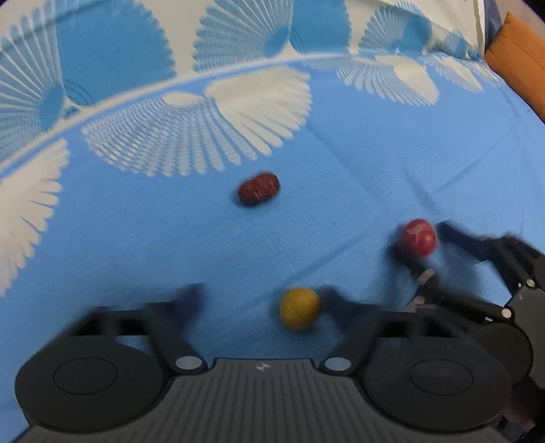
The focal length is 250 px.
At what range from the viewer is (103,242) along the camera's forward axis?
168 mm

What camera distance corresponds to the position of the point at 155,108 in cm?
24.0

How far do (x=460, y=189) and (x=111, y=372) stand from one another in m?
0.303

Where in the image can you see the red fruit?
(417,238)

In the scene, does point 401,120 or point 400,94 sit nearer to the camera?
point 401,120

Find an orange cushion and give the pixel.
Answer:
(521,57)

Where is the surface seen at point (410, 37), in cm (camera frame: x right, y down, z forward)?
(32.0, -41.9, 37.0)

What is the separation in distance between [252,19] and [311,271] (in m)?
0.310

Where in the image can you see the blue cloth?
(136, 238)

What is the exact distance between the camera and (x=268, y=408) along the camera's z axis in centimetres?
4.5

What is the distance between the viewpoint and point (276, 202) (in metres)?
0.189

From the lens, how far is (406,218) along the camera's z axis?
0.187 meters

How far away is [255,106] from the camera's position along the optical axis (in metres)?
0.247

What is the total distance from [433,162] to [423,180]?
1.51 inches

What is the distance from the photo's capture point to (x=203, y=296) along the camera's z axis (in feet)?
0.507

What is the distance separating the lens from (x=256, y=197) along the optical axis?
7.06 inches

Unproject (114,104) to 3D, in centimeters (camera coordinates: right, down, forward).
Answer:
(-17.4, -14.2, 22.9)

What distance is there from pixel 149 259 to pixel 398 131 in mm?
280

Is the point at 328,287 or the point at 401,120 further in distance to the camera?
the point at 401,120

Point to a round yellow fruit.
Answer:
(300, 308)

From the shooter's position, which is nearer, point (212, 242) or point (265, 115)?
point (212, 242)

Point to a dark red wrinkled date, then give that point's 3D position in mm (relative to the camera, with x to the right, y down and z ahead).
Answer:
(258, 189), at (-5, -27, 179)
